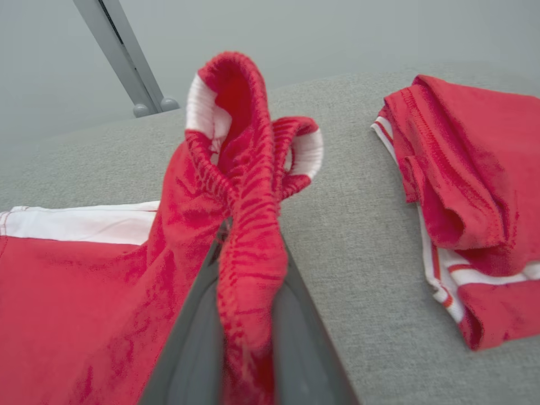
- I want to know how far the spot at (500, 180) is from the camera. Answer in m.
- Approx. 0.153 meters.
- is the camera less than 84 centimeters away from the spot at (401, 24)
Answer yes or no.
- Yes.
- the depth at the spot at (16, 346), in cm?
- Approx. 15.8 centimeters.
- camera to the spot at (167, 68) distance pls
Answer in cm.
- Approx. 56.2 centimeters.
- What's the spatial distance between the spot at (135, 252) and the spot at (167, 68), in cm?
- Approx. 50.8 centimeters.
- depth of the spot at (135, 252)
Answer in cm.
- Approx. 18.5 centimeters.
